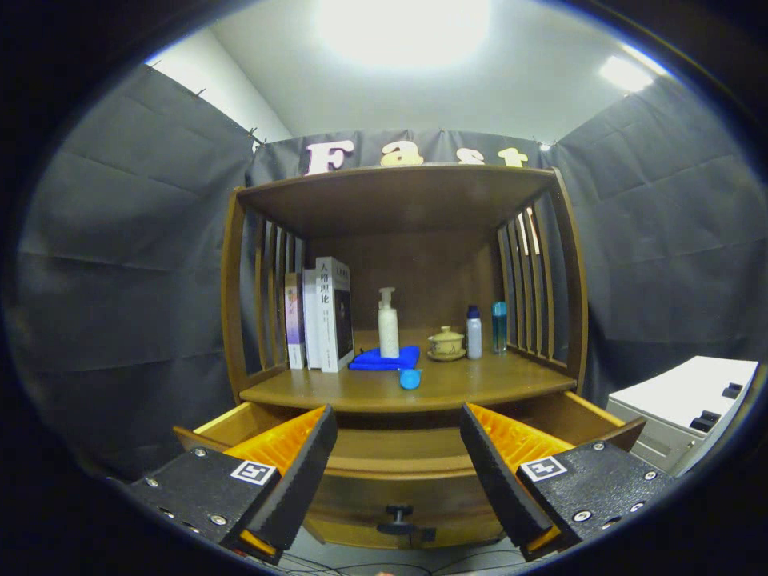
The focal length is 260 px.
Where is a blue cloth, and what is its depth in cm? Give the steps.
Pixel: (367, 361)
Edges: (352, 361), (419, 356)
Apparent span = sqrt((419 - 352)^2 + (361 - 356)^2) = 67 px
True span: about 14.8 cm
Distance = focal length * true span / apparent span = 260 * 14.8 / 67 = 57.4 cm
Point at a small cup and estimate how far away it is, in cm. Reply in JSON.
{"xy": [410, 374], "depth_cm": 40.0}
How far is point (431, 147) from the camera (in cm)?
109.9
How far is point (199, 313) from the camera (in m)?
0.820
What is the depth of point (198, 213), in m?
0.823
